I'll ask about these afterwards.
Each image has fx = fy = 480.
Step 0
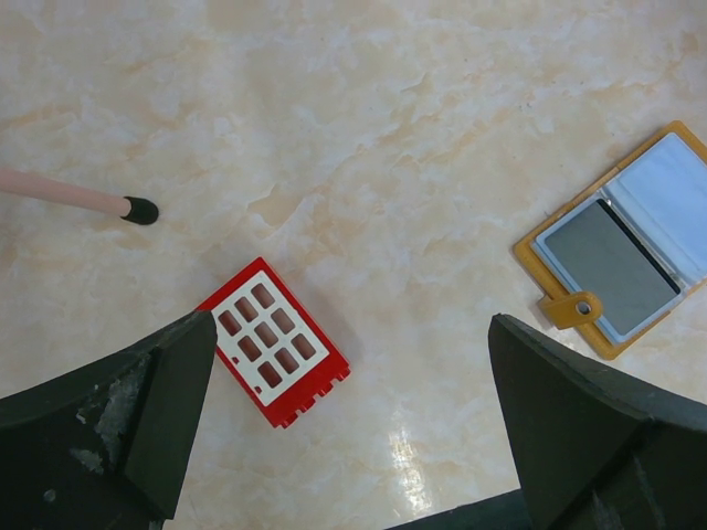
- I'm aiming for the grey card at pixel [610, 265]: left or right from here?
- In the photo, the grey card at pixel [610, 265] is found to the right of the gripper.
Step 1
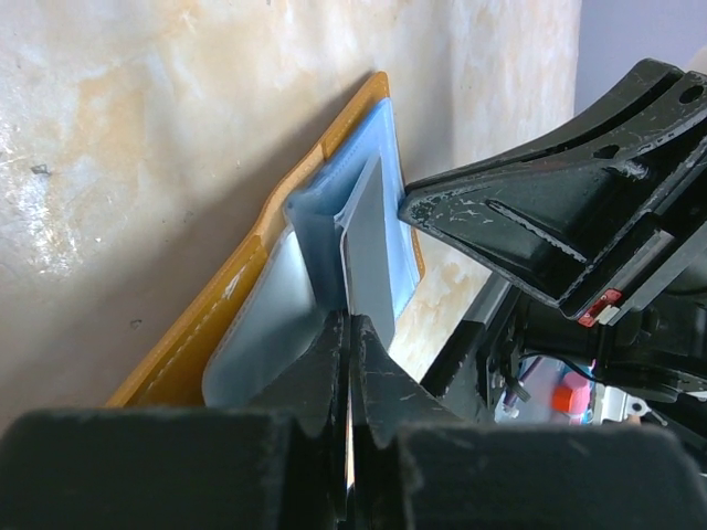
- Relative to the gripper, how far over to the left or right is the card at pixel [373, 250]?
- With respect to the gripper tips, the lateral displacement of the card at pixel [373, 250] is 0.9 centimeters to the right.
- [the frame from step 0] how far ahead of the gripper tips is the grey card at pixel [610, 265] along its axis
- The gripper's remaining advance to be level with the grey card at pixel [610, 265] is 13.5 centimeters.
